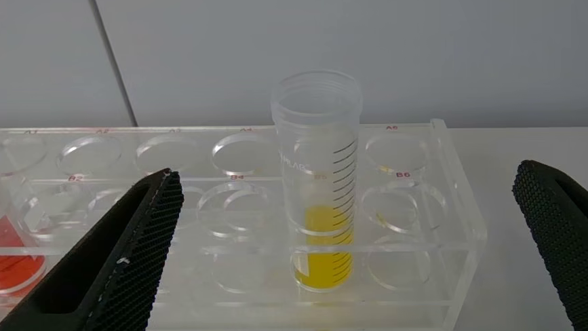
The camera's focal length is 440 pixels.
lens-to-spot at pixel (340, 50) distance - 32.1 cm.
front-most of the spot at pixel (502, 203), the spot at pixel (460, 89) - The spot at pixel (502, 203).
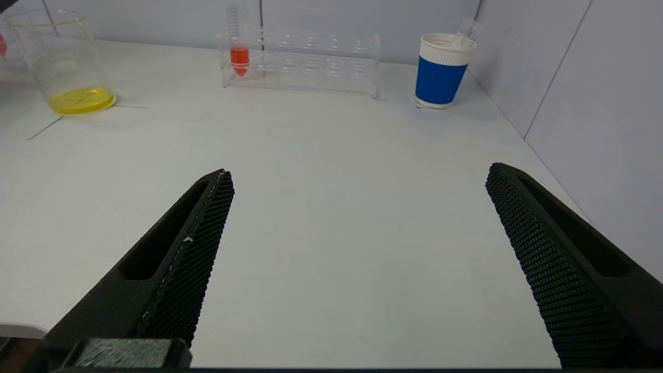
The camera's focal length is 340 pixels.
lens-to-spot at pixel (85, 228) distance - 27.8 cm.
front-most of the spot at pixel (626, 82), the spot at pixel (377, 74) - The spot at pixel (626, 82).
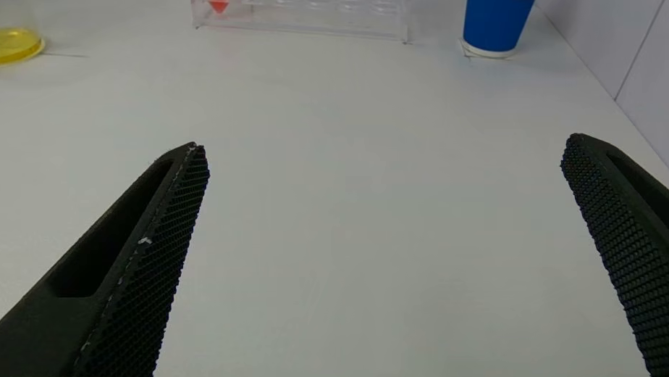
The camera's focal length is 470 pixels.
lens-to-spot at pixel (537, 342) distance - 24.1 cm.
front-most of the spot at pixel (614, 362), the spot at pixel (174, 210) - The spot at pixel (174, 210).
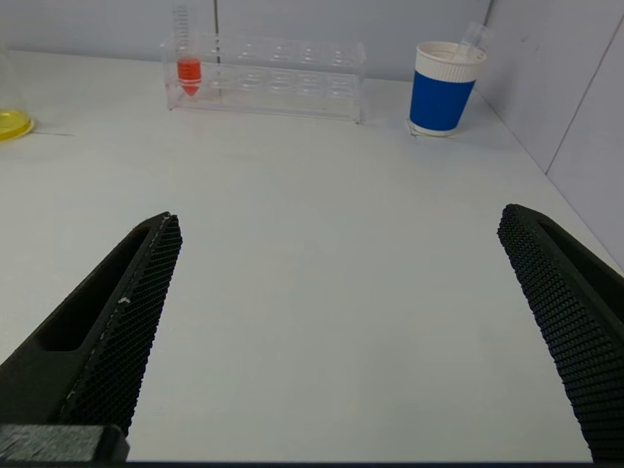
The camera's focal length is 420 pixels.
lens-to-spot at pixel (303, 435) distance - 21.4 cm.
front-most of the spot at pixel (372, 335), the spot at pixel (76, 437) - The spot at pixel (76, 437).
